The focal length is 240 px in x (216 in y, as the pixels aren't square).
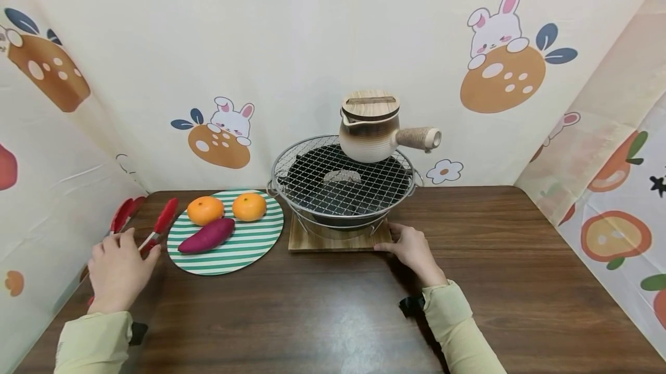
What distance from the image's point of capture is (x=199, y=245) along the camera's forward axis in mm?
476

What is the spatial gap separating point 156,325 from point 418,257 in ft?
1.51

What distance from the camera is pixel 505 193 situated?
0.64 metres

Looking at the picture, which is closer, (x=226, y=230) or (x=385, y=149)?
(x=385, y=149)

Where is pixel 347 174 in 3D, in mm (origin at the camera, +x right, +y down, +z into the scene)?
(26, -27, 449)

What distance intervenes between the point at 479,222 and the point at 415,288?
9.71 inches

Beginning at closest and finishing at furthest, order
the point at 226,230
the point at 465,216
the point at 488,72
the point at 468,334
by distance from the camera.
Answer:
the point at 468,334
the point at 488,72
the point at 226,230
the point at 465,216

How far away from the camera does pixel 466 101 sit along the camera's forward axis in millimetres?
472

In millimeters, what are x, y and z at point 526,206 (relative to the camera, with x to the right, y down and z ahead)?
(486, 53, 605)

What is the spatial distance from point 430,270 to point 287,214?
1.086 ft

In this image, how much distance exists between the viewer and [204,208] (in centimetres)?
52.9

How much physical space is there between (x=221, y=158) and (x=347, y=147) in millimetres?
299

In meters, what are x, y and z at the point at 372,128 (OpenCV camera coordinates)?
(0.069, -0.115, 0.423)

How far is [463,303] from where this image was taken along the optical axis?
356 mm

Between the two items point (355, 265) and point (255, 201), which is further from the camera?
point (255, 201)

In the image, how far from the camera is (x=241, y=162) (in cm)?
54.9

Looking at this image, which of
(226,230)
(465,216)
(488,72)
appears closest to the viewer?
(488,72)

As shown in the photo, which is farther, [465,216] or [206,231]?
[465,216]

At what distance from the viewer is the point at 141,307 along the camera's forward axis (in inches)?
16.96

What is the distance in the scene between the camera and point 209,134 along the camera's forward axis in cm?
50.2

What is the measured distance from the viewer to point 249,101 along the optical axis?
464 millimetres

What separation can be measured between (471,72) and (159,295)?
0.73m

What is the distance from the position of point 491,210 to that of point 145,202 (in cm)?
87.1
